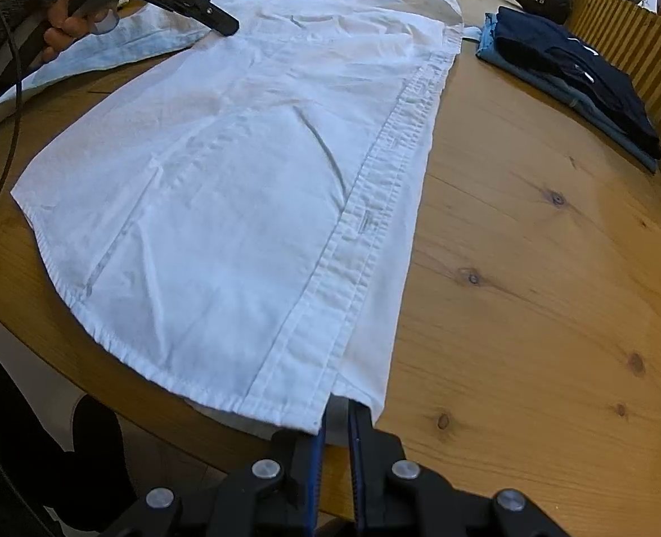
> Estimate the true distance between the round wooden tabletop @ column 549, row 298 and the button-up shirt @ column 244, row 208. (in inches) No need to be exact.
roughly 7 inches
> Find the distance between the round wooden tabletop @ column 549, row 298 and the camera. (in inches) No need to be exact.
roughly 7 inches
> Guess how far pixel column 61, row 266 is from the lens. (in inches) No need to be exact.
roughly 6 inches
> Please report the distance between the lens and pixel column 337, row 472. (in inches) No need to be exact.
roughly 5 inches
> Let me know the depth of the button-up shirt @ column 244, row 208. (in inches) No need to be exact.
roughly 7 inches
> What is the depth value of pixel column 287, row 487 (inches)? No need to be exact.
roughly 3 inches
